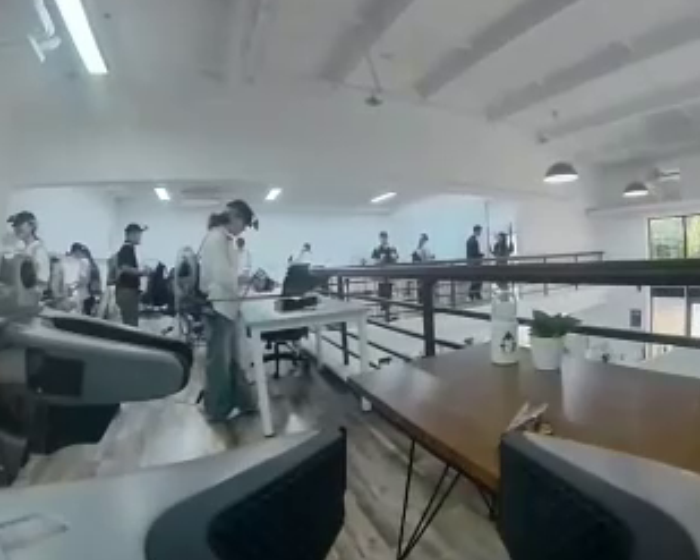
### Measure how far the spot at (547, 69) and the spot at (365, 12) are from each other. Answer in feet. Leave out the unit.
8.3

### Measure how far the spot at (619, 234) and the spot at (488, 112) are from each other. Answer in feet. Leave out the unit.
10.1

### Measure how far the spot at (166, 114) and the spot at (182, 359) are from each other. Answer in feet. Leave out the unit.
15.2

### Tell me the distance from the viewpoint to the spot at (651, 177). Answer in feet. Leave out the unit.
13.6

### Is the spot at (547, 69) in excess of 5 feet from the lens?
Yes

